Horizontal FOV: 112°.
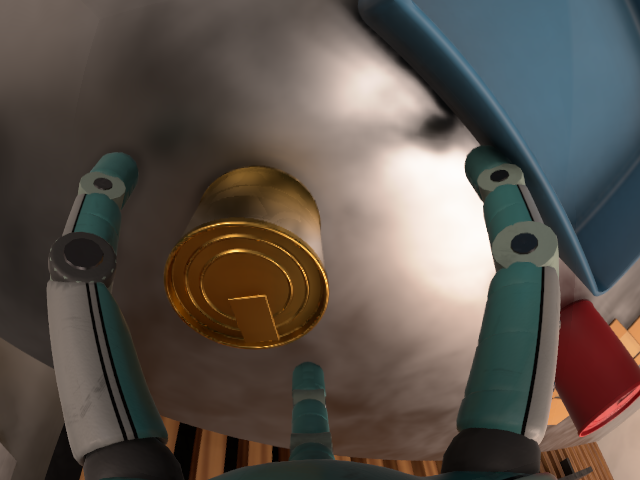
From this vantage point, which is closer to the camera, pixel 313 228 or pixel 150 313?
pixel 313 228

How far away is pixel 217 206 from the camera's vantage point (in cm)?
10.4

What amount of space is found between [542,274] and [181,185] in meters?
0.14

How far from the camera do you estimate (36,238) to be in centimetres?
14.3

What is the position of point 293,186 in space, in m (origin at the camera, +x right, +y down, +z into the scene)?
(-0.011, -0.022, 0.130)

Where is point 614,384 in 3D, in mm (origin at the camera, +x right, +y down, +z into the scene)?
(195, 96, 138)

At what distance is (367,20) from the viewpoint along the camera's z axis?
96 mm

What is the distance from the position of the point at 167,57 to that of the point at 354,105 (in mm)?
78

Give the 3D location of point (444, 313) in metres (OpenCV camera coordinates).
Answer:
(0.078, 0.046, 0.190)

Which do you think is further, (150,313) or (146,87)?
(150,313)

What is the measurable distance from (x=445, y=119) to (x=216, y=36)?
0.10m

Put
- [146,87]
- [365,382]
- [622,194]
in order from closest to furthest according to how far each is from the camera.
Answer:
[146,87]
[622,194]
[365,382]

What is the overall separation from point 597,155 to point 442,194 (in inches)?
4.02

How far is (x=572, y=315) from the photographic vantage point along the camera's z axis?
19.3 centimetres

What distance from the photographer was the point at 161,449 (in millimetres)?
44

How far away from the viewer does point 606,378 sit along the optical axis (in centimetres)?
14.5

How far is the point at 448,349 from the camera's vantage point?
0.695ft

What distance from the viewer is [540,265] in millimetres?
62

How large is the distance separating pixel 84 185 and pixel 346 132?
0.10 m

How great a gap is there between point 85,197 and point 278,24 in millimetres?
90

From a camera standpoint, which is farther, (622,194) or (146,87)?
(622,194)

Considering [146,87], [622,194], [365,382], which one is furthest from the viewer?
[365,382]

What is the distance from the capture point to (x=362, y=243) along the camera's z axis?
15.8 cm
